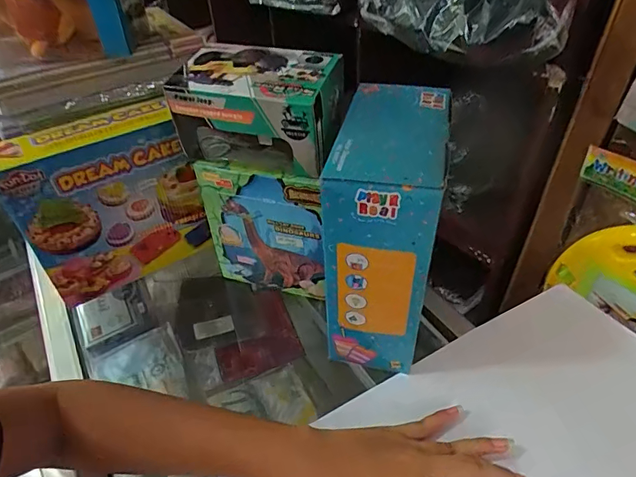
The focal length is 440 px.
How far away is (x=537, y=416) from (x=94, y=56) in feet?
1.790

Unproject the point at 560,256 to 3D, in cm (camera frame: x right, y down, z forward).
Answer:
(32.1, 2.4, 58.4)

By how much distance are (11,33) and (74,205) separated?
194 millimetres

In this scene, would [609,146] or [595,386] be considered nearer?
[595,386]

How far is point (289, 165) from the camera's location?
39.0 cm

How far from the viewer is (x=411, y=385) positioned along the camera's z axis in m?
0.417

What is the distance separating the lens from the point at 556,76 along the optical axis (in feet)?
1.677

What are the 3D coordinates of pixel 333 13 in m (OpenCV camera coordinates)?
(0.024, -0.357, 0.699)

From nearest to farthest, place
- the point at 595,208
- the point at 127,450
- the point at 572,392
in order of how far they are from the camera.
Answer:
the point at 127,450 < the point at 572,392 < the point at 595,208

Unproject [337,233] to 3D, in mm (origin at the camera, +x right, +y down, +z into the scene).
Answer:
(14, -4, 321)

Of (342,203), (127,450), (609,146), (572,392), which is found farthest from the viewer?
(609,146)

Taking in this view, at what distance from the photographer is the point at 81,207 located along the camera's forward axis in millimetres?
434

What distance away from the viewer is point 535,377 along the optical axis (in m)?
0.420

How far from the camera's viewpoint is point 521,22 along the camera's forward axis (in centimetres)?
46.2

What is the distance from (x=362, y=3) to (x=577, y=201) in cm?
41.5

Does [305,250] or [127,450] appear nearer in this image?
[127,450]

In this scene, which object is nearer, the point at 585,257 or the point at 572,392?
the point at 572,392

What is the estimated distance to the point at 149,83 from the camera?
1.564 feet

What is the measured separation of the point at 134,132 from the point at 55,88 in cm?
9.3

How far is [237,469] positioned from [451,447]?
16.9 centimetres

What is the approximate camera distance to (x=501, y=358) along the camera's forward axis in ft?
1.408

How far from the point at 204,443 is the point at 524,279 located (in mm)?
516

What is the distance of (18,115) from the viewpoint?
0.433 meters
